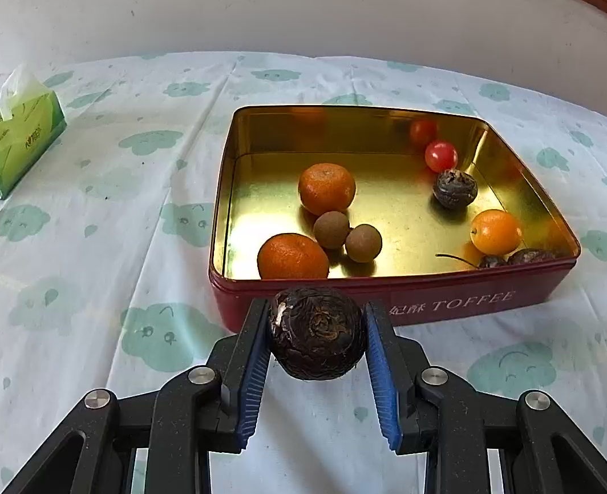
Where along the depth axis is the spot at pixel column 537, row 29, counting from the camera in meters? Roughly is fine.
0.49 m.
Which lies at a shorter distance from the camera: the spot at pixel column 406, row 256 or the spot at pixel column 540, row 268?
The spot at pixel column 540, row 268.
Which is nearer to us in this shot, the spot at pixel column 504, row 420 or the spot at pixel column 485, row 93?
The spot at pixel column 504, row 420.
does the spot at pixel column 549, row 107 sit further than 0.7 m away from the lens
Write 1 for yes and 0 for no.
0
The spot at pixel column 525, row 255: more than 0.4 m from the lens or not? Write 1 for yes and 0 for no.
0
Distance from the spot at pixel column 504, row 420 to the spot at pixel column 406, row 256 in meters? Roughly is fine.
0.18 m.
